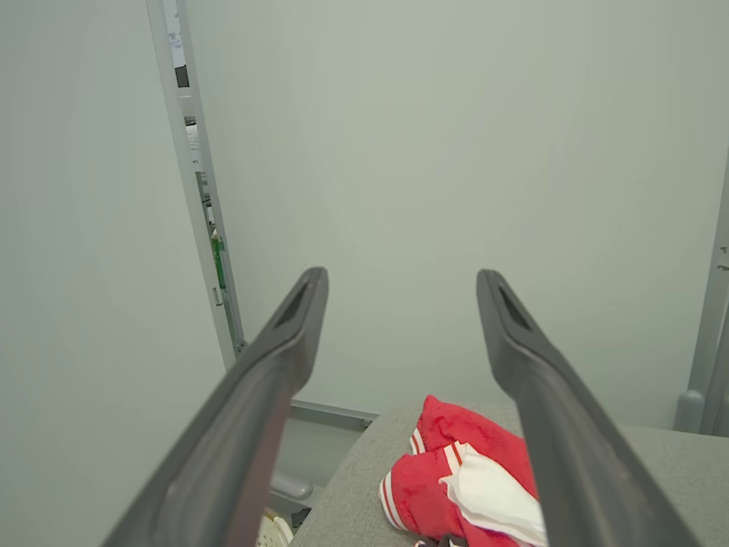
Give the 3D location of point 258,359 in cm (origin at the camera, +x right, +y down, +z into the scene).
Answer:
(-2.1, 1.8, 7.8)

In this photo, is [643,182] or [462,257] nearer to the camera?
[643,182]

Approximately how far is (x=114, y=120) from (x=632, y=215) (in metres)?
0.781

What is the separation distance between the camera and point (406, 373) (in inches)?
32.76

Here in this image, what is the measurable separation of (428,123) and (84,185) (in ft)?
1.715

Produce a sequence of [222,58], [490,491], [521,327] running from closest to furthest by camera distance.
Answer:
[521,327] → [490,491] → [222,58]

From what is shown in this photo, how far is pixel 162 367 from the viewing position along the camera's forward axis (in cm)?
59.6

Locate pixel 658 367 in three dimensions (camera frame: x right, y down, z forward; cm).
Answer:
(51.7, 16.6, 61.6)

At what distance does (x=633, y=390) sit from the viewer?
646 mm

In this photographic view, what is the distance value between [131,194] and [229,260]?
0.403 meters

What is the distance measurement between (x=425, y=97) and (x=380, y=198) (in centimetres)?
20.0

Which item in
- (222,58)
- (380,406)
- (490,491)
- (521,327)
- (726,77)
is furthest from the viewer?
(380,406)

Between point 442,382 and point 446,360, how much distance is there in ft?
0.187

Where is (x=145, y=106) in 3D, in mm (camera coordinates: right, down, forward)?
(-317, -242, 543)

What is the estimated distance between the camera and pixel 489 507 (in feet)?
0.884

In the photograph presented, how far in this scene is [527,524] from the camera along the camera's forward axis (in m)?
0.259

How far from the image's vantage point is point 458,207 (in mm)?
671

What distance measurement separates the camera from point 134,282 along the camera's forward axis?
54.5 cm

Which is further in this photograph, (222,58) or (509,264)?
(222,58)

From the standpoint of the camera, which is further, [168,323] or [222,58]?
[222,58]

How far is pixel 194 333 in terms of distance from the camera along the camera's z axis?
2.105 ft

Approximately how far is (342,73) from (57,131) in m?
0.448

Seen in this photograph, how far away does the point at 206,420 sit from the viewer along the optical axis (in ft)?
0.218
